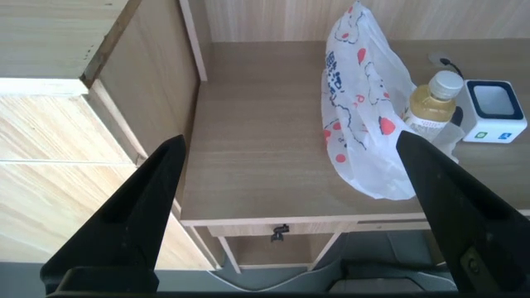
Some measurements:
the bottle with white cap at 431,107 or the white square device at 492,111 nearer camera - The bottle with white cap
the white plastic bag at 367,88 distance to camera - 421 mm
